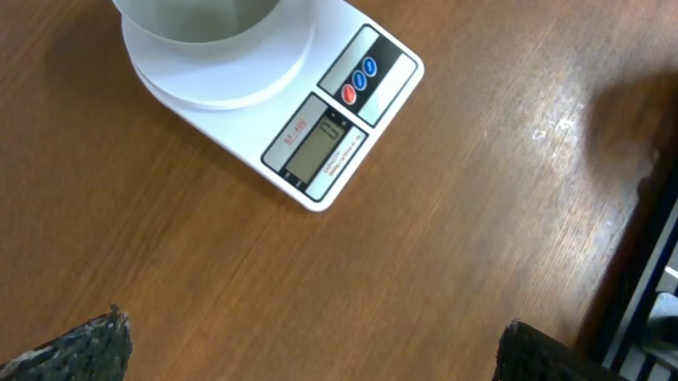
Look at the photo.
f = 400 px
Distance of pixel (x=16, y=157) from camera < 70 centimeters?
yes

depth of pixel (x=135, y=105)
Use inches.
12 inches

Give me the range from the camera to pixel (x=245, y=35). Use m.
0.24 meters

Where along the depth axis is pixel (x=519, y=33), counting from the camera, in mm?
356 millimeters

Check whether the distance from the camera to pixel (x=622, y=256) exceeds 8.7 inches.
yes

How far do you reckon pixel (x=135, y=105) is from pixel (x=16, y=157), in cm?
10 centimeters

